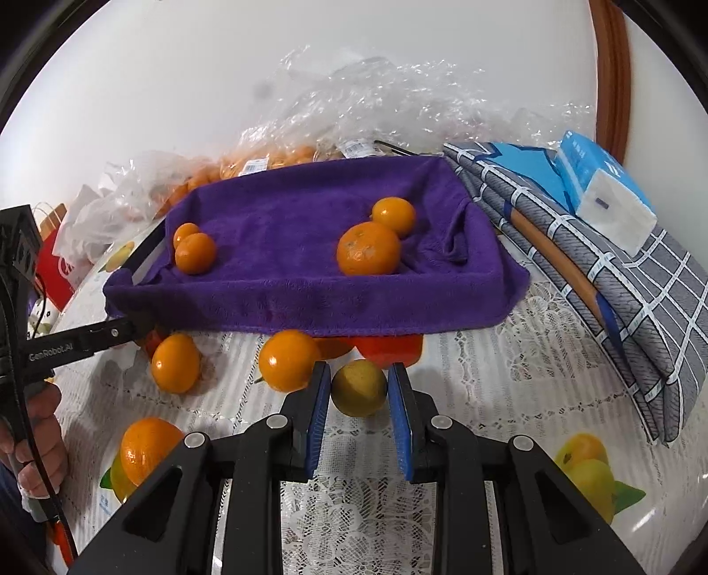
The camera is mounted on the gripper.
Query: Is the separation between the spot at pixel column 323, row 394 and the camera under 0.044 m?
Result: no
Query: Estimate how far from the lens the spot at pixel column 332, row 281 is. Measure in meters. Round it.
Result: Approximately 0.14 m.
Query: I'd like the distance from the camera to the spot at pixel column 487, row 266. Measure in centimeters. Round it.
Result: Approximately 14 cm.
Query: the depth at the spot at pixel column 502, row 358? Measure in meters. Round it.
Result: I'd say 0.14 m.
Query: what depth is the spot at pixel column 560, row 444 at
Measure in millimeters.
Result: 94 mm or so.
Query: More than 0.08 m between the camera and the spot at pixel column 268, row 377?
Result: yes
